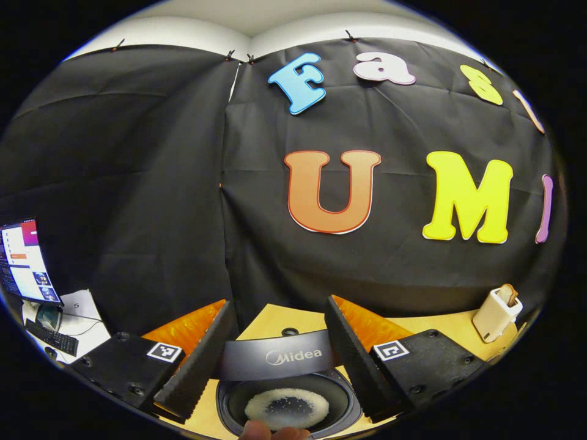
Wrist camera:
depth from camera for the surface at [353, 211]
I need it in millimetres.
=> 552 millimetres
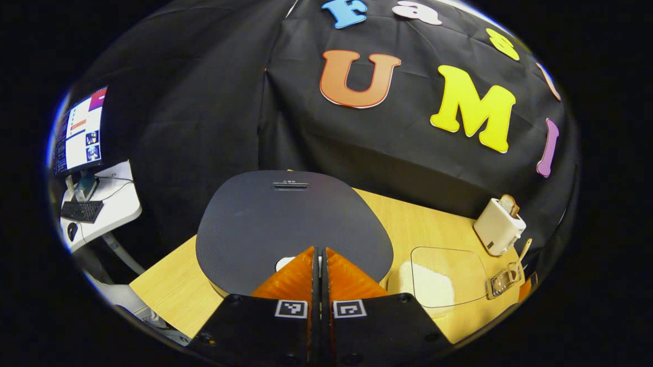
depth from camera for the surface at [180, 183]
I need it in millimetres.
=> 623 millimetres
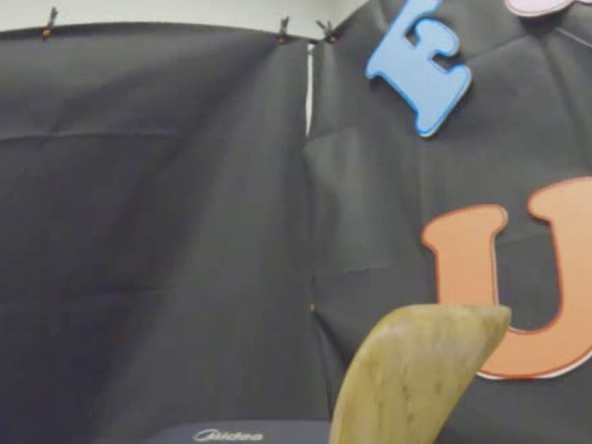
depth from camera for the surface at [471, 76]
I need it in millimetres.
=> 778 millimetres
